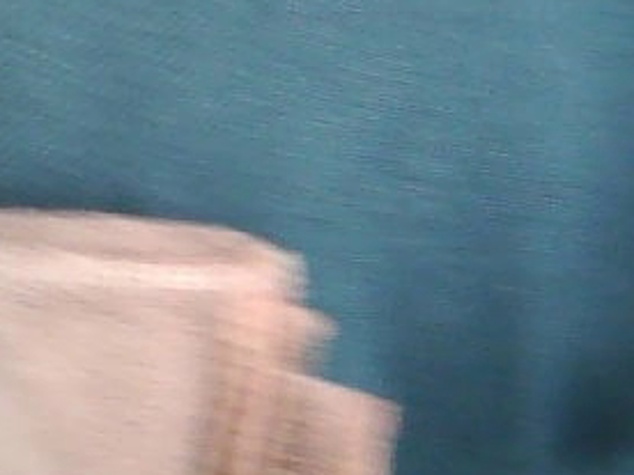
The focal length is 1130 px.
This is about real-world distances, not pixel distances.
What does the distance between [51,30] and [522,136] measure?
133 mm

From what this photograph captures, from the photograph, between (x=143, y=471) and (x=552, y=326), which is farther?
(x=552, y=326)

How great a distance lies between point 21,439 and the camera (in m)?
0.20

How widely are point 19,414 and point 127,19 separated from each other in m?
0.08

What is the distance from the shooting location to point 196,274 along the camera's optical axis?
220mm

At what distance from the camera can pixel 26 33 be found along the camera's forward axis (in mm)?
205

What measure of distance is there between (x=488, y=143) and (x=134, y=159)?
0.10 metres

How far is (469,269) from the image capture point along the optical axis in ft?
0.91

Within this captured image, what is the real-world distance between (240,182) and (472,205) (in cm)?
7.2

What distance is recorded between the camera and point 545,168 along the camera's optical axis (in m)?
0.30

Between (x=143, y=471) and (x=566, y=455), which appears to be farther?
(x=566, y=455)

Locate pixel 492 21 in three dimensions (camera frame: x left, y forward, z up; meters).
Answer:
(-0.045, 0.291, 0.055)

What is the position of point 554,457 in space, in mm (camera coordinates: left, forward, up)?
(-62, 292, -58)

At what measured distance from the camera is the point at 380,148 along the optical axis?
0.26 metres

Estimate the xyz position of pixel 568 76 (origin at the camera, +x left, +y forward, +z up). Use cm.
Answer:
(-6.9, 31.2, 4.4)

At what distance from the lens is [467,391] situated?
0.27 meters

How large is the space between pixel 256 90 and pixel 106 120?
0.04 meters

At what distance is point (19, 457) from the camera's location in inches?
7.67

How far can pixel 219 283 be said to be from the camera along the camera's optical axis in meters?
0.22

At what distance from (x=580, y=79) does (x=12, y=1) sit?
0.17m
